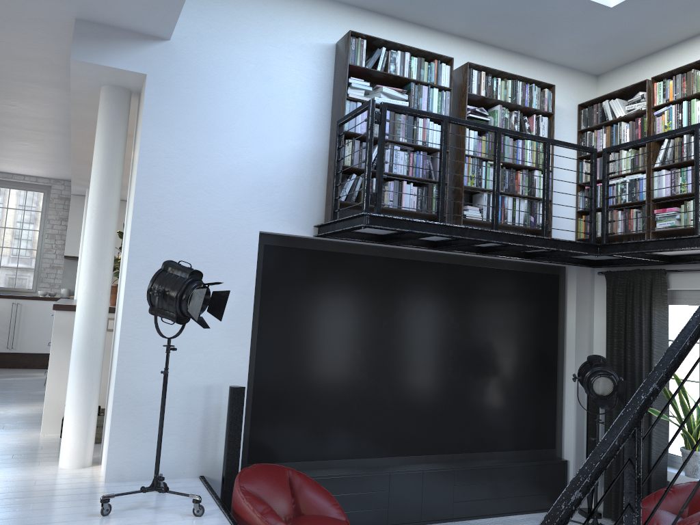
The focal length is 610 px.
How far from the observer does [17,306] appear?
9957 mm

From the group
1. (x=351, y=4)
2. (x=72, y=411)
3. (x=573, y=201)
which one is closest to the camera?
(x=72, y=411)

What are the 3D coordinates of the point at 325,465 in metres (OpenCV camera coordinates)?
(-0.20, 1.90, 5.08)

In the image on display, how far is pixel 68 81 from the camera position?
576cm

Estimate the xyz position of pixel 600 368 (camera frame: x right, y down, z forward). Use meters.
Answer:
(2.16, 1.12, 5.21)

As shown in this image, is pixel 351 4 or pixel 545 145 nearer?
pixel 545 145

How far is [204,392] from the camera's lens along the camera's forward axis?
4605 millimetres

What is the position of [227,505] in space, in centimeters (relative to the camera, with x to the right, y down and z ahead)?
(-89, 194, 440)

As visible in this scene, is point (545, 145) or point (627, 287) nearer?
point (545, 145)

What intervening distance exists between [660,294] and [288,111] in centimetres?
372

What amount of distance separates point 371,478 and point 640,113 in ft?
13.7

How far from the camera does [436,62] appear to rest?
5.44m

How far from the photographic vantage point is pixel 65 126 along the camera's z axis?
24.1ft

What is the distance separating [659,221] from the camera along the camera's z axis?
542cm

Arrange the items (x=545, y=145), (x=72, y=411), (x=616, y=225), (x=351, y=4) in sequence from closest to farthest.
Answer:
(x=72, y=411) < (x=545, y=145) < (x=351, y=4) < (x=616, y=225)

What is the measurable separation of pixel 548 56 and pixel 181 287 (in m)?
4.45

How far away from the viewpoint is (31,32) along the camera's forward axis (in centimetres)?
472

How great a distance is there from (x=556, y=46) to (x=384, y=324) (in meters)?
3.21

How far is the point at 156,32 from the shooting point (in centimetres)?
458

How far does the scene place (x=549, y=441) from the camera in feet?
20.0

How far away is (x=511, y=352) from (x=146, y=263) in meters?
3.57

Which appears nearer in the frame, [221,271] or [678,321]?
[221,271]

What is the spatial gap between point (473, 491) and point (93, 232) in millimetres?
4035
